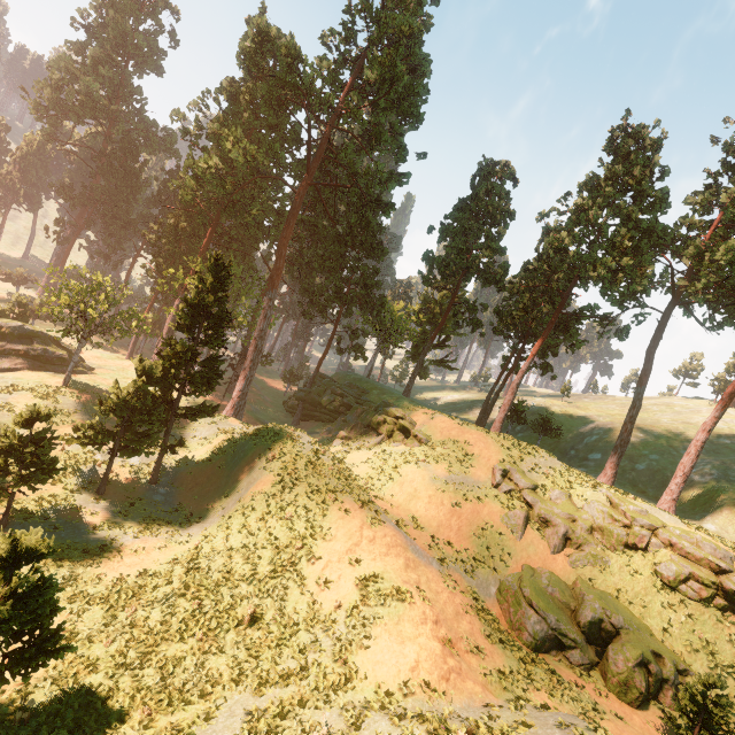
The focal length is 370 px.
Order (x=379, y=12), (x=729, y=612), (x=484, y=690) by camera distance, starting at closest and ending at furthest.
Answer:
(x=484, y=690)
(x=729, y=612)
(x=379, y=12)

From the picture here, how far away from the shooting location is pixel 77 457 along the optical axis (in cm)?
2447

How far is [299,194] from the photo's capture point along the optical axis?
37.5 metres

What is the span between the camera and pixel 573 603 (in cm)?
1972

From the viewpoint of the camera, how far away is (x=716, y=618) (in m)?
18.7

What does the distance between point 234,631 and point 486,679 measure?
10.3 metres

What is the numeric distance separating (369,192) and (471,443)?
30517 millimetres

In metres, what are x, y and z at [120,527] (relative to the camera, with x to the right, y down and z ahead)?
(-13.75, 8.90, 20.42)

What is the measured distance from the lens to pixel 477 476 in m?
27.7

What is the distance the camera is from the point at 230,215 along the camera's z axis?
41594 millimetres

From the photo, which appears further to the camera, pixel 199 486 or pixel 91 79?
pixel 91 79

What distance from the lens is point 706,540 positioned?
2045 centimetres

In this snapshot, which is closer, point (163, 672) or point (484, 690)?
point (163, 672)

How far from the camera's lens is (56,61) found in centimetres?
5625

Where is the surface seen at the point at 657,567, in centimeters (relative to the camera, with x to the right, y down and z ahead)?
(1602, 1107, 2030)

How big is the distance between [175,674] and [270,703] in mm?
3618

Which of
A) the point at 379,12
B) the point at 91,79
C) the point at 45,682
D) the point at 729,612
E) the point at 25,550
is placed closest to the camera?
the point at 25,550

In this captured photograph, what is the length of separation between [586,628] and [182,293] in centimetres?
4863

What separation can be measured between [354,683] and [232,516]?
37.6ft

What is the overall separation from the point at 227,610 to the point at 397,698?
7615 mm

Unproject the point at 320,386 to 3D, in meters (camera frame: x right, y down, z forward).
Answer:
(-5.66, 2.31, 44.75)

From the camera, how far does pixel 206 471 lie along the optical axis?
2692 centimetres

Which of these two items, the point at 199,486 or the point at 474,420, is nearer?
the point at 199,486
